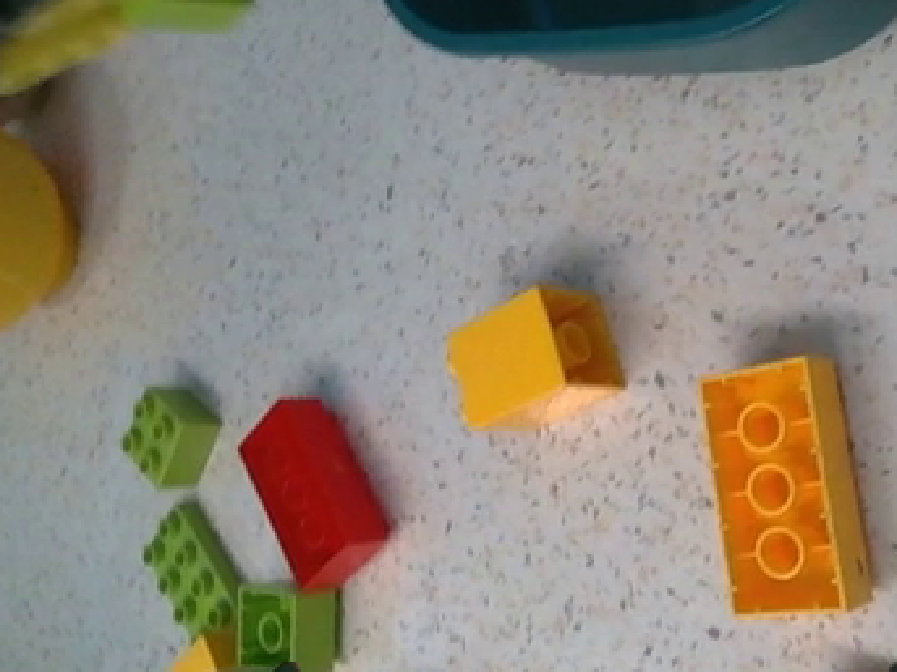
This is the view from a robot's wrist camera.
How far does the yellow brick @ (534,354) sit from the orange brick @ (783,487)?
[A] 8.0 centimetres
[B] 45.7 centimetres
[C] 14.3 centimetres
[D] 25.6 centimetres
[A] 8.0 centimetres

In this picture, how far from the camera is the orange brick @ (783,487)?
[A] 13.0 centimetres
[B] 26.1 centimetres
[B] 26.1 centimetres

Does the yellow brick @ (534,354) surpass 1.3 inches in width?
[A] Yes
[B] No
[A] Yes

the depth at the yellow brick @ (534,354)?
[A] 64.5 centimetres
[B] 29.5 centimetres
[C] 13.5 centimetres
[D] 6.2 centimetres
[B] 29.5 centimetres

